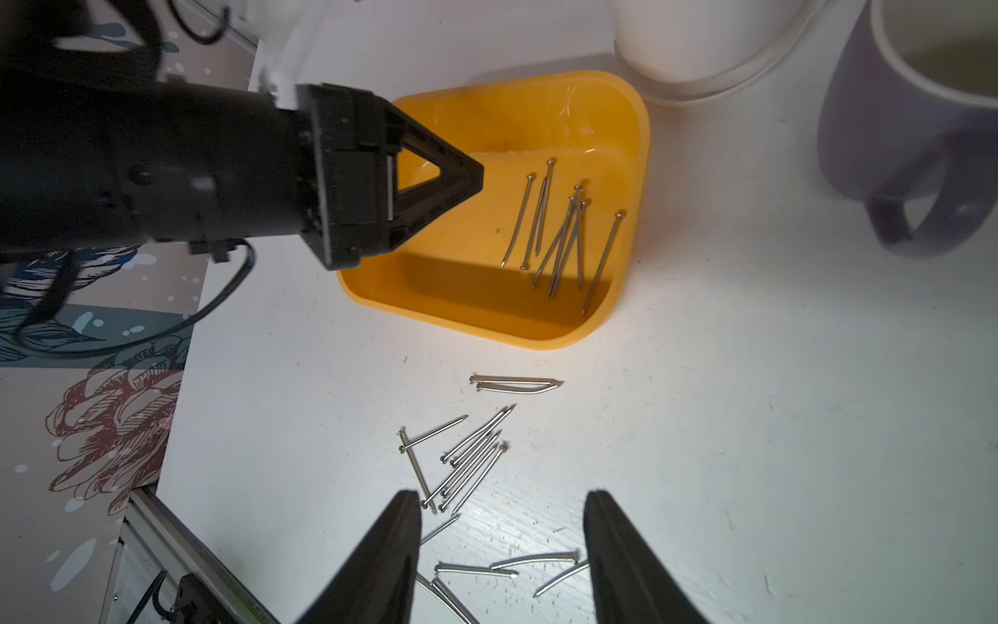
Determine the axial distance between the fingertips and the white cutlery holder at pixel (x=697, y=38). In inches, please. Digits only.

7.0

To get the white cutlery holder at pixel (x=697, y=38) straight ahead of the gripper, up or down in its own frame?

up

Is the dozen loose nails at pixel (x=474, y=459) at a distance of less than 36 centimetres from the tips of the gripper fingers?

Yes

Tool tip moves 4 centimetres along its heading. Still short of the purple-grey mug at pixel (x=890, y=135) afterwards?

Yes

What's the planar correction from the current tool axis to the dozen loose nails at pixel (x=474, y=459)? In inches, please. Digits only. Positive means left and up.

[0.9, -5.6]

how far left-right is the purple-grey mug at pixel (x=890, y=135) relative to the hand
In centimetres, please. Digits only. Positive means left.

-15.2

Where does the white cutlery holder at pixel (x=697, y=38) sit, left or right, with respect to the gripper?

right

